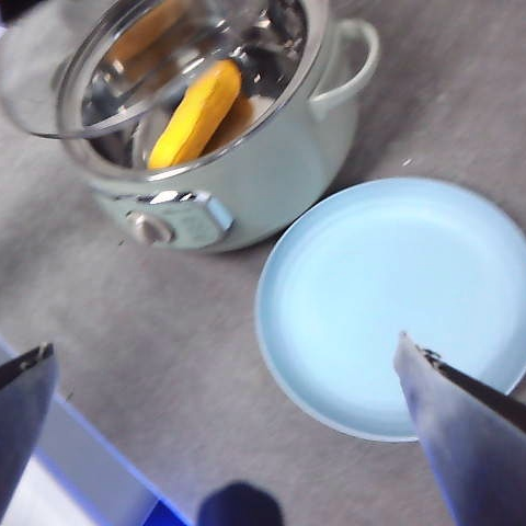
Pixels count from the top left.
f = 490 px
Input: What horizontal-and-vertical displacement aligns the gripper with the yellow corn at (209,98) in metres? Return JSON. Use signs: + is right and up.
Output: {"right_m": -0.019, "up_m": 0.049}
Input: What horizontal-and-vertical displacement aligns the gripper with the lid at (86,66) in metres? Return JSON. Positive means right and up.
Output: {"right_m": -0.130, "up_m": 0.075}
Input: how far sideways is the plate at (416,256) from the tool tip
Answer in metres. Return JSON. Use signs: + is right.
Output: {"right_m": 0.145}
Input: What's the forward offset of the plate at (416,256) from the fingertips along the tool axis in metres? Return JSON.
Output: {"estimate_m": 0.246}
Input: I need the approach-axis distance from the fingertips to the yellow corn at (209,98). Answer in metres. Return JSON.
Output: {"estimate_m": 0.343}
